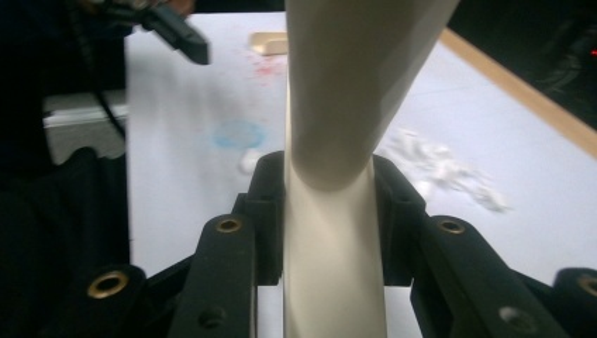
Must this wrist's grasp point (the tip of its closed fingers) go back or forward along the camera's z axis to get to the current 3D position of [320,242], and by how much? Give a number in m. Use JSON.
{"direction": "back", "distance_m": 0.031}

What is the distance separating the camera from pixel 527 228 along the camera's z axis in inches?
10.92

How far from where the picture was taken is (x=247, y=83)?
38.2 centimetres

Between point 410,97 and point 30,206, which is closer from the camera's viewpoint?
point 30,206

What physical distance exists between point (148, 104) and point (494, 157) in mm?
388

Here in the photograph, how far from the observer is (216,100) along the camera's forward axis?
352 mm

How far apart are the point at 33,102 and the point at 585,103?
203.6cm

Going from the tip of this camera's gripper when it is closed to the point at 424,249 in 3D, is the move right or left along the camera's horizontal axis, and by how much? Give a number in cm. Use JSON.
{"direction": "right", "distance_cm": 2.1}

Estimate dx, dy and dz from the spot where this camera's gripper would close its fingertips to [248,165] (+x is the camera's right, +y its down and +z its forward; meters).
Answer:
(-0.056, -0.010, 0.179)

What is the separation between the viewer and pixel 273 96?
1.212 ft

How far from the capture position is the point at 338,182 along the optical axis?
91 millimetres

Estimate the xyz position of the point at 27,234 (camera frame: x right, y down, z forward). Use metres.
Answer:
(-0.208, 0.051, 0.234)

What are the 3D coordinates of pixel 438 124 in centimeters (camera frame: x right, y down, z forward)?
(17.0, -5.3, 36.9)

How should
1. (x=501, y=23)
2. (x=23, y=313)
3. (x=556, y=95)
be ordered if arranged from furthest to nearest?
(x=556, y=95), (x=501, y=23), (x=23, y=313)

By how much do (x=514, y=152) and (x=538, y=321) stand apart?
370 mm

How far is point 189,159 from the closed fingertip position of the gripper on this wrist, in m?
0.209

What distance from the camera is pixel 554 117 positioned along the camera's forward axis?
0.440m

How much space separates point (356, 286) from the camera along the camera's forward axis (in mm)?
75

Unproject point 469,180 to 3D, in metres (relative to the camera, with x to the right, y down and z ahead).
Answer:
(0.175, 0.012, 0.310)

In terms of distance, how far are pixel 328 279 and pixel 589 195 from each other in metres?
0.380

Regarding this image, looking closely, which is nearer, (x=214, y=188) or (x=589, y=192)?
(x=214, y=188)

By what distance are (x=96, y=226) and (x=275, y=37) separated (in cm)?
32.6

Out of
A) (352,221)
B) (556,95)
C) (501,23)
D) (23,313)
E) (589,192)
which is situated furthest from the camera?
(556,95)

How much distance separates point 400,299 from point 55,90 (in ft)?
5.048

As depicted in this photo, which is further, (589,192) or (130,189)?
(589,192)

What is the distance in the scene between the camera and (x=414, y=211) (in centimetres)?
7.8

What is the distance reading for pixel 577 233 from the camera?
280 mm
